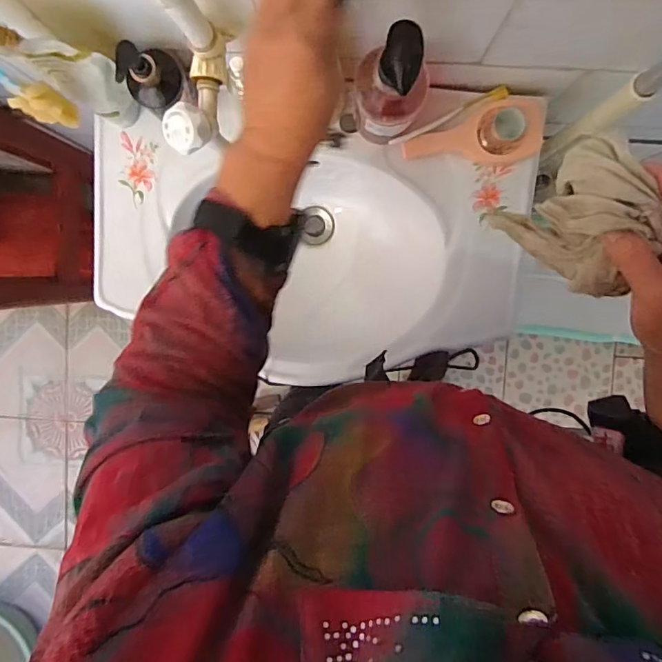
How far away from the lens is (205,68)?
0.513 metres

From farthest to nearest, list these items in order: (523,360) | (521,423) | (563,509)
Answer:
(523,360)
(521,423)
(563,509)

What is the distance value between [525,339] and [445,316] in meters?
0.792

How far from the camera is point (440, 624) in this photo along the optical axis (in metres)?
0.187

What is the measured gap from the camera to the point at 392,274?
739 millimetres

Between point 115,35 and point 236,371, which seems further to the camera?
point 115,35

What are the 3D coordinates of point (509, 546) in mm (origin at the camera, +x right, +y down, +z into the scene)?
(90, 108, 248)

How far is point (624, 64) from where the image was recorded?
1.795ft

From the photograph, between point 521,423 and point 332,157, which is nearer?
point 521,423

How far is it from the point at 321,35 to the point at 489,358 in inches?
46.61

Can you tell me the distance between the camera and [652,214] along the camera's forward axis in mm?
319

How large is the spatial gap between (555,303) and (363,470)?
82.5cm

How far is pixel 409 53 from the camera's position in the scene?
1.368ft

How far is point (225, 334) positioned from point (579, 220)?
0.258 metres

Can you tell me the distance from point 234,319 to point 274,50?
0.179 metres

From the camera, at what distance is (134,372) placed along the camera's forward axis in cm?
33.6

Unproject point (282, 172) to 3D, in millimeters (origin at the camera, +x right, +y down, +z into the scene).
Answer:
(-34, -112, 348)

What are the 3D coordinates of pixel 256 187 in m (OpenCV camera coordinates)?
(-0.052, -0.100, 0.344)

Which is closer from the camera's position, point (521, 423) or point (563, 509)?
point (563, 509)

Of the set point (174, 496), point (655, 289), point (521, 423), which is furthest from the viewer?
point (521, 423)

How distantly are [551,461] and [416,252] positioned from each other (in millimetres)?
438

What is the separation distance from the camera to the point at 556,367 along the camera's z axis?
55.50 inches

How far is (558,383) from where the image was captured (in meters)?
1.417
